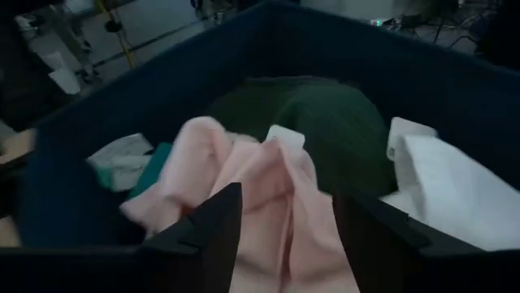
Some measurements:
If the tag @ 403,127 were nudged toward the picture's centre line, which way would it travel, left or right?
left
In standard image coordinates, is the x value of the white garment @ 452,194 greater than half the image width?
yes
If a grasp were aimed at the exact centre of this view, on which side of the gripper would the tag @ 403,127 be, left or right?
right
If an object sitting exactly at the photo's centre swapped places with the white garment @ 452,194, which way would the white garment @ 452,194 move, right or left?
left
